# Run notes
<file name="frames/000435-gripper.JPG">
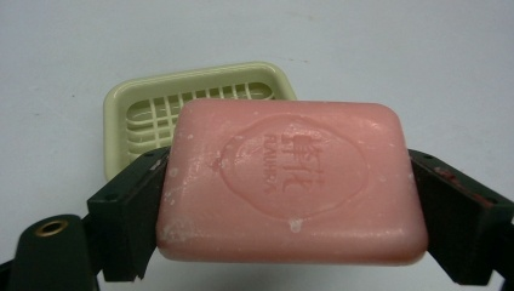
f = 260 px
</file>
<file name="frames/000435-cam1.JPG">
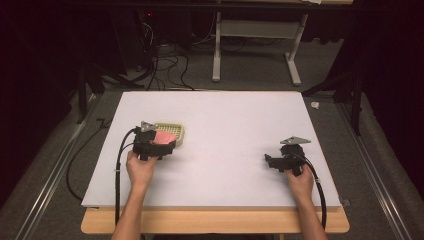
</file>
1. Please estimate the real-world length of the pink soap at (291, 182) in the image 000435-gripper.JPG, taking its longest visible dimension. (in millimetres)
73 mm.
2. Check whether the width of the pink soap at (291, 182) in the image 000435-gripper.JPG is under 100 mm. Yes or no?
Yes.
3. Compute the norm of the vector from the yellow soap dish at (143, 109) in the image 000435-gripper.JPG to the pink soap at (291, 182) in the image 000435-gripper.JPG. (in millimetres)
143 mm.
